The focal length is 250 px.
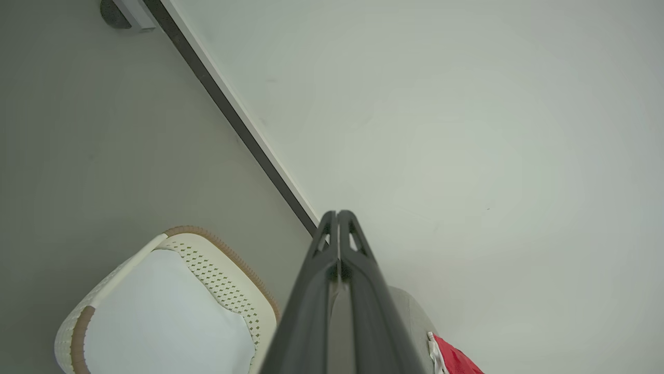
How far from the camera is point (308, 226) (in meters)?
0.93

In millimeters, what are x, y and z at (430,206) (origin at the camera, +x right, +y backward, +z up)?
(309, -802, -27)

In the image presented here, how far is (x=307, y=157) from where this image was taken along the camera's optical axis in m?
0.78

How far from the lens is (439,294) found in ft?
3.34

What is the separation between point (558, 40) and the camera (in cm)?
51.7

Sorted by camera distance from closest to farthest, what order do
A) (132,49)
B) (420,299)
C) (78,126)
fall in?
(78,126)
(132,49)
(420,299)

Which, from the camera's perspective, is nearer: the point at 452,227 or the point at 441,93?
the point at 441,93

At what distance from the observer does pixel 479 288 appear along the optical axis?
960mm

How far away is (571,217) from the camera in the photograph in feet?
2.40

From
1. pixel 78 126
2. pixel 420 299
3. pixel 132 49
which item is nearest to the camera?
pixel 78 126

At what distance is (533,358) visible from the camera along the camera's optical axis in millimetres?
1151

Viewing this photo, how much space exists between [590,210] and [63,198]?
121.7cm

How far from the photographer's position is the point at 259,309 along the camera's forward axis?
0.49 meters

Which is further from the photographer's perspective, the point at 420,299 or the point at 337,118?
the point at 420,299

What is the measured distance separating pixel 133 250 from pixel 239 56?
52.1cm

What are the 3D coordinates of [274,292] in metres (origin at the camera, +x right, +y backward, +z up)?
(-0.164, -0.704, -0.264)

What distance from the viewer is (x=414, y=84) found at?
2.029 ft

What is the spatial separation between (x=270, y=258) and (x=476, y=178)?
639 millimetres

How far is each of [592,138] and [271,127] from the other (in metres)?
0.85

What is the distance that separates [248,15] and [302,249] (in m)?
0.69

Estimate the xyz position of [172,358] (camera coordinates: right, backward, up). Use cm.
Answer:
(-25.3, -38.5, -25.3)

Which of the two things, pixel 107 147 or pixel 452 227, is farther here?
pixel 452 227

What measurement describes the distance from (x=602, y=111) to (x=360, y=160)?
597mm
